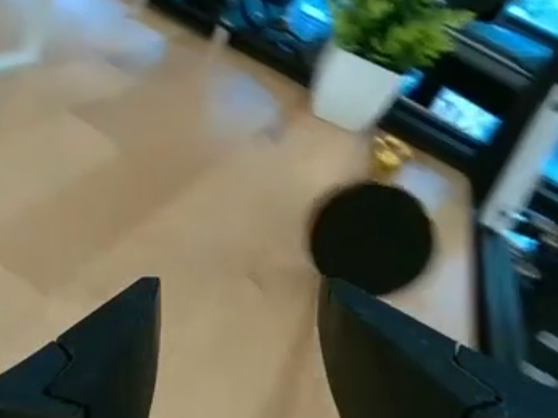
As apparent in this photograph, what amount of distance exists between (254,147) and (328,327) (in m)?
0.311

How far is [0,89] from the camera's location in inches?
11.89

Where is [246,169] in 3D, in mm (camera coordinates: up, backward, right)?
(28, -368, -24)

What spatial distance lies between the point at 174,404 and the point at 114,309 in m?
0.121

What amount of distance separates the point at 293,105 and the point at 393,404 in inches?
18.12

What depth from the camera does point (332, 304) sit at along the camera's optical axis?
0.100 meters

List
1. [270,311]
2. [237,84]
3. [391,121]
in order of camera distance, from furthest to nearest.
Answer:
[391,121] > [237,84] > [270,311]

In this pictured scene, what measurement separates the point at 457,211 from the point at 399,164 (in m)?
0.064

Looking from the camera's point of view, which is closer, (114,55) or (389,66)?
(114,55)

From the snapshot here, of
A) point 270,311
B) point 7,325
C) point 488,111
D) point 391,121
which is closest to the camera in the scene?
point 7,325

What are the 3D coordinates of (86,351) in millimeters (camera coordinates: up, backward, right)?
(-20, -68, -26)

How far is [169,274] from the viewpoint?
24.5 centimetres

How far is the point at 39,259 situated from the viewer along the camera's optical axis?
0.212 m

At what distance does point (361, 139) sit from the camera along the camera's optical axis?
52.7cm

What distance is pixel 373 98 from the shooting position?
0.502 metres

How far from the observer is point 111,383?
6.4 centimetres

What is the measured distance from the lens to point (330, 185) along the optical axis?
409mm

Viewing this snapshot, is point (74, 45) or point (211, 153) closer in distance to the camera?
point (211, 153)

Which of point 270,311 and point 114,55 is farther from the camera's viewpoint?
point 114,55

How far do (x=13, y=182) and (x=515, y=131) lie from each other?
0.467 meters

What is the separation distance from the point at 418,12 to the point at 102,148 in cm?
30.3

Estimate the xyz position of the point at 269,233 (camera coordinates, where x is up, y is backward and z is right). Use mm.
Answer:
(-15, -316, -7)

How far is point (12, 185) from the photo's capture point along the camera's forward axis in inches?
9.39
